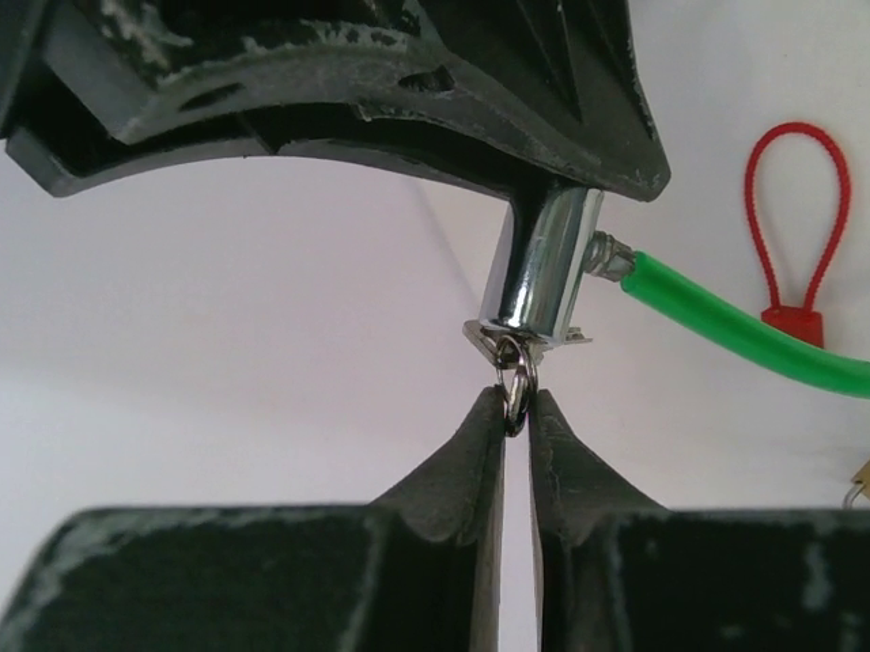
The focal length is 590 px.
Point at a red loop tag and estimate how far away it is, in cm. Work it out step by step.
Pixel: (798, 319)
Edge pixels: (770, 308), (823, 332)
Apparent size = sqrt((823 - 770)^2 + (332 - 308)^2) = 58 px
Actual size: about 3.2 cm
Distance from the camera = focal length * actual size / apparent size = 590 * 3.2 / 58 = 32.6 cm
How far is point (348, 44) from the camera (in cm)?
6.9
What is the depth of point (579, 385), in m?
0.603
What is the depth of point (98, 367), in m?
0.543
